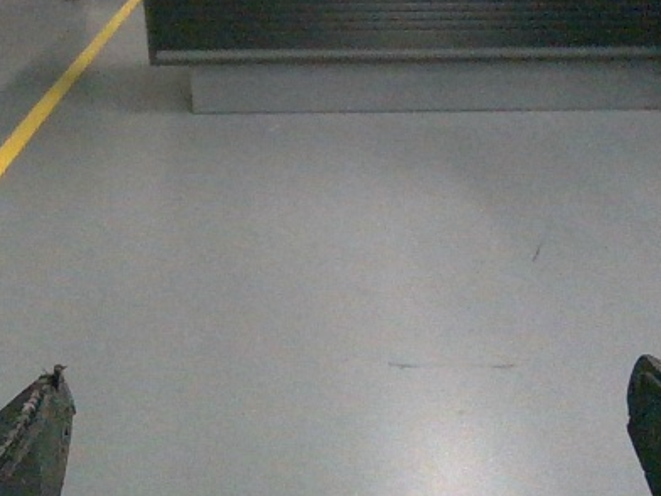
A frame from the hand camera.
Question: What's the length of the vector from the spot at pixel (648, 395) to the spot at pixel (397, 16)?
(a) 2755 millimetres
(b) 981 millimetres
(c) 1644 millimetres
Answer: c

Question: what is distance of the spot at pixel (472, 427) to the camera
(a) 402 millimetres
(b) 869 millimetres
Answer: b

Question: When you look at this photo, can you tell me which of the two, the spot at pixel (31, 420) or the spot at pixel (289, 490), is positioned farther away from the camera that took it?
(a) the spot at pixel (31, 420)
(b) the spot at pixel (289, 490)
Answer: b

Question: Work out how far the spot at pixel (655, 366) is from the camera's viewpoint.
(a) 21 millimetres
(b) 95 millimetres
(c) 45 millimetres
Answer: b

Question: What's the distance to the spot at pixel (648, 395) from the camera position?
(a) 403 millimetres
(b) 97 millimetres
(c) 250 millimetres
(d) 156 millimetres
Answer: b

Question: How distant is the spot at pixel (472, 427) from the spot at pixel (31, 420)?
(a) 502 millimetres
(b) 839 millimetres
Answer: b

